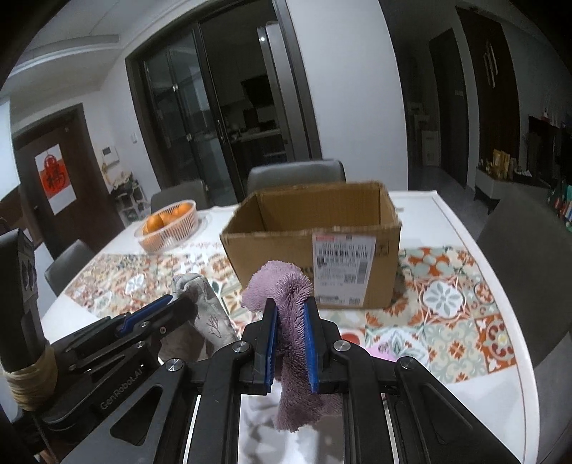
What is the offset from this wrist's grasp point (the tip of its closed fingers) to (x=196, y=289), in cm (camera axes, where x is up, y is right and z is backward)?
(0.2, -7.4, -3.1)

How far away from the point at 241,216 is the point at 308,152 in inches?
50.96

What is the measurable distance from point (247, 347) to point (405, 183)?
5.156ft

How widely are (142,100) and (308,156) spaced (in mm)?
1651

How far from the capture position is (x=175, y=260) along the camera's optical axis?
1.834 ft

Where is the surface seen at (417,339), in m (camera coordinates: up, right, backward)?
(-0.130, 0.177, -0.247)

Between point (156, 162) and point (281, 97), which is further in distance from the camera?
point (156, 162)

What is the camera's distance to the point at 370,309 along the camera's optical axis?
0.311 meters

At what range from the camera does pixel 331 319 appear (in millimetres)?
315

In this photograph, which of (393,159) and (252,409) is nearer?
(252,409)

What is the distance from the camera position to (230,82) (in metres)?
2.800

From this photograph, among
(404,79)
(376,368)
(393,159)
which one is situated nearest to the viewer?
(376,368)

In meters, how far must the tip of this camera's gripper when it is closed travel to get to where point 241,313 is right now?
0.259

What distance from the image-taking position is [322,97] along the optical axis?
3.733 feet

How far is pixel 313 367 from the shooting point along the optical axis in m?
0.070

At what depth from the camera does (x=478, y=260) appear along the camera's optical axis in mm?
317

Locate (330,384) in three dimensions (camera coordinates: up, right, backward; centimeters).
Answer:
(-4.7, 1.4, -6.4)

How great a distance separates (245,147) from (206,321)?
142.85 inches

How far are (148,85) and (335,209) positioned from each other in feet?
7.097

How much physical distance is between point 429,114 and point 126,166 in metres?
4.183

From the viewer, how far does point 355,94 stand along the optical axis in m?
1.070

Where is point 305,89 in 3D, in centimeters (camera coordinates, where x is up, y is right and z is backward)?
(98.4, 10.0, -113.2)

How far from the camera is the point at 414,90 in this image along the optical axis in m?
2.468

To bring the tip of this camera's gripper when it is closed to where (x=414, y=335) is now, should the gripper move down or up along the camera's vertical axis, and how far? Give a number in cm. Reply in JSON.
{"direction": "down", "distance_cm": 8.9}

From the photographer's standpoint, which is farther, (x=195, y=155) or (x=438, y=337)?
(x=195, y=155)

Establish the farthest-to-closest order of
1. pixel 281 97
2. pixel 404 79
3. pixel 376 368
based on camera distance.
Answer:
pixel 404 79 > pixel 281 97 > pixel 376 368

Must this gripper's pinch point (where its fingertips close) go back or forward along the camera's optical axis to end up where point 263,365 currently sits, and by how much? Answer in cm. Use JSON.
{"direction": "back", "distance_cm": 6.1}
